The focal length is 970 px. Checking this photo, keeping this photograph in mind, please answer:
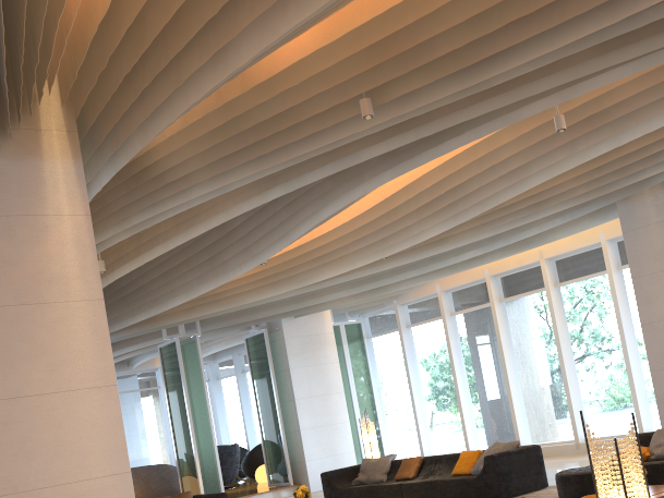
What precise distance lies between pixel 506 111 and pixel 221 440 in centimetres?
1991

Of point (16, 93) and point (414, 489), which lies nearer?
point (16, 93)

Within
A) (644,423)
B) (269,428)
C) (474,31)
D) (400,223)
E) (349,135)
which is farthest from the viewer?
(269,428)

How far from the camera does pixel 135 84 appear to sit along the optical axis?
6.50 meters

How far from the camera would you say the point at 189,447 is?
18183 mm

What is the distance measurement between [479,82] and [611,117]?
2813mm

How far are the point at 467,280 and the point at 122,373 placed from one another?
10.8m

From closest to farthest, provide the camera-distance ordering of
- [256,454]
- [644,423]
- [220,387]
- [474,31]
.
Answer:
1. [474,31]
2. [644,423]
3. [256,454]
4. [220,387]

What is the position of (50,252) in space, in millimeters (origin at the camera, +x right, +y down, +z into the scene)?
(-1968, 29, 6856)

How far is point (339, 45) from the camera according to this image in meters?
6.95

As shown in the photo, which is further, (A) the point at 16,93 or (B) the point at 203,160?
(B) the point at 203,160

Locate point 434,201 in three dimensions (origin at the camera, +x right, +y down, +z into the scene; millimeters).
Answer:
(1267, -586, 12013)

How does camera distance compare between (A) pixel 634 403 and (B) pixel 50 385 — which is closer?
(B) pixel 50 385

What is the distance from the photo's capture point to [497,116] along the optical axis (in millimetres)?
8123

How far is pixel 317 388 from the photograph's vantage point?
1954 cm

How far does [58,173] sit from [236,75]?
5.18 feet

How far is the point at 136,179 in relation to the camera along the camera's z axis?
890 centimetres

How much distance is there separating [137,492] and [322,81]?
578 inches

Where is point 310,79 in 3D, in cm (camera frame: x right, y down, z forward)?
(-16, -126, 734)

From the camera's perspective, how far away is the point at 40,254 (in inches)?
268

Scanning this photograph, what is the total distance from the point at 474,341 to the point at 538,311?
176cm

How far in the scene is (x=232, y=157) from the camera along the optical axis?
8.24m

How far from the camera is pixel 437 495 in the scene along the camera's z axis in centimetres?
1246
